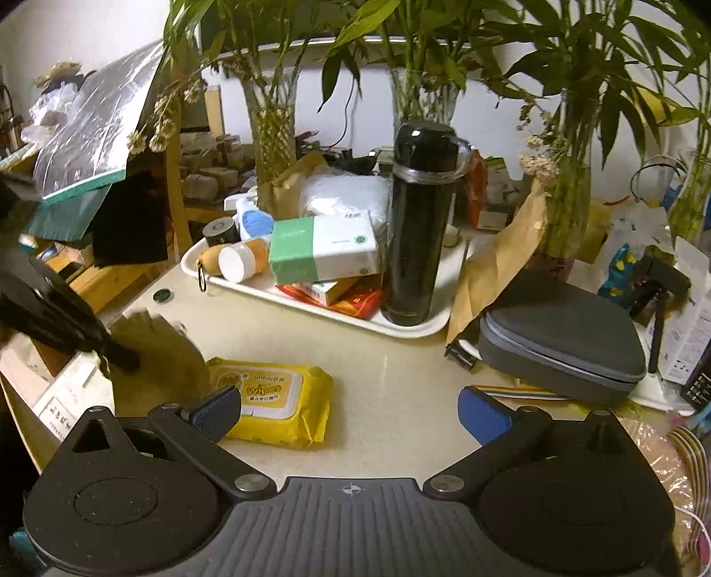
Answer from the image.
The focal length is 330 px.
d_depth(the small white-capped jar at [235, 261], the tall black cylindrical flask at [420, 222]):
10.7 centimeters
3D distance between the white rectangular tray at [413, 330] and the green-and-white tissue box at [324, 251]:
14.4 centimeters
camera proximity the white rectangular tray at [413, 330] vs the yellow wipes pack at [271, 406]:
the yellow wipes pack
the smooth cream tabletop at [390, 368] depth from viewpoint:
37.6 centimeters
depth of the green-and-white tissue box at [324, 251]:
39.3 centimeters
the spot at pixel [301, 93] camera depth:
95.1 centimeters
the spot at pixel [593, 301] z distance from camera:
33.8 centimeters
